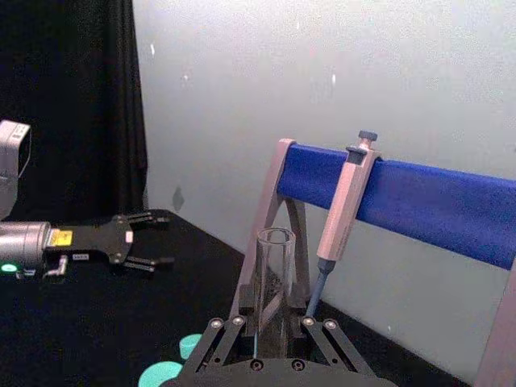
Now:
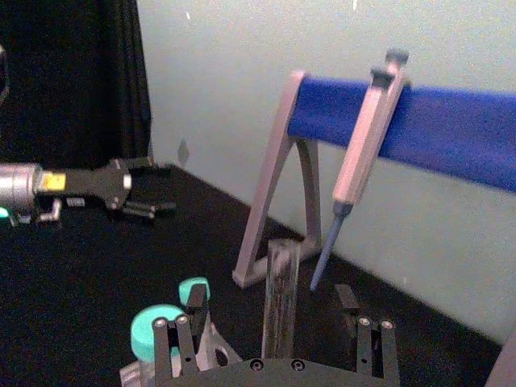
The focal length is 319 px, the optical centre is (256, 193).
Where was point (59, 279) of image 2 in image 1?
[58, 333]
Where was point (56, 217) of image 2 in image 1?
[62, 272]
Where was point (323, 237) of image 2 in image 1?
[312, 287]
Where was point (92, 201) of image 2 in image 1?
[96, 256]
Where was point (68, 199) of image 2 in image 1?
[74, 255]
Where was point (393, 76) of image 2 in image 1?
[365, 153]
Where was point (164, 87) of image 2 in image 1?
[161, 139]
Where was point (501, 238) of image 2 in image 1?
[471, 289]
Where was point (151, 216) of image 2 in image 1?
[152, 270]
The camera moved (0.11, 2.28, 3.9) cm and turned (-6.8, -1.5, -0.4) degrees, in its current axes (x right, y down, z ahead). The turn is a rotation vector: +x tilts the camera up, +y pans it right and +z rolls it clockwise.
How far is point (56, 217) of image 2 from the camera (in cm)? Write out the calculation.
Match in image 1: (62, 272)
Lens distortion: small
With the camera's turn undone = (62, 272) rotated by (6.8, 1.5, 0.4) degrees = (77, 231)
Disparity in x = 77 − 56 = 21 px
Pixels from centre = 77 − 256 = -179 px
Depth = (focal length × move right − pixels from centre × move ahead) ÷ disparity = (319 × 0.11 − (-179) × 3.9) ÷ 21 = (35.09 − (-698.1)) ÷ 21 = 733.19 ÷ 21 = 34.9 cm
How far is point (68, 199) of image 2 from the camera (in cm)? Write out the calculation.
Match in image 1: (74, 255)
Lens distortion: small
With the camera's turn undone = (74, 255) rotated by (6.8, 1.5, 0.4) degrees = (87, 215)
Disparity in x = 87 − 68 = 19 px
Pixels from centre = 87 − 256 = -169 px
Depth = (focal length × move right − pixels from centre × move ahead) ÷ disparity = (319 × 0.11 − (-169) × 3.9) ÷ 19 = (35.09 − (-659.1)) ÷ 19 = 694.19 ÷ 19 = 36.5 cm
